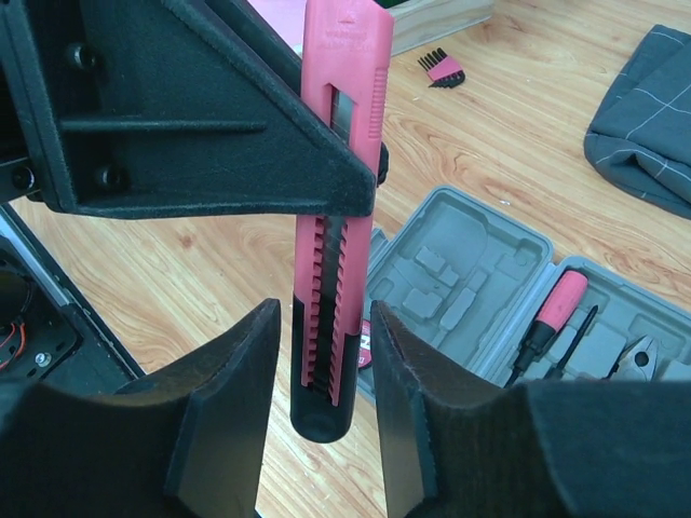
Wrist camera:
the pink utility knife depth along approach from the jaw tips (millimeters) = 27
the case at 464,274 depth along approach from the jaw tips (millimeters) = 151
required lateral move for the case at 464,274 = right
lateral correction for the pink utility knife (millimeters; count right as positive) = 8
